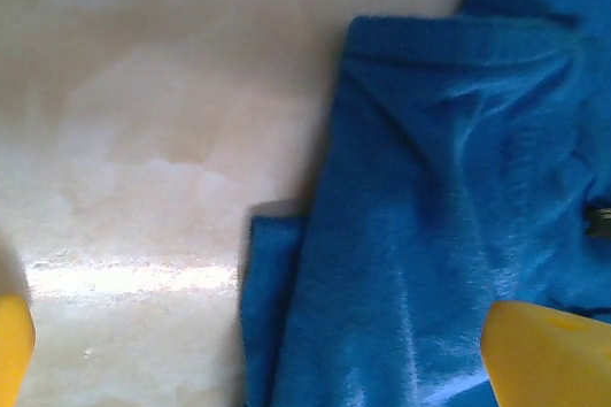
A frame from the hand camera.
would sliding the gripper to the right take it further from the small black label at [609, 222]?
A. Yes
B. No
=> B
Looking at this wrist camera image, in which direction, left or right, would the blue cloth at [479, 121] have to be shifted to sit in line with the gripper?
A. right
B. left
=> B
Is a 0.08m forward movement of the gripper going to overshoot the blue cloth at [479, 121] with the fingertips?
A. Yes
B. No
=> A
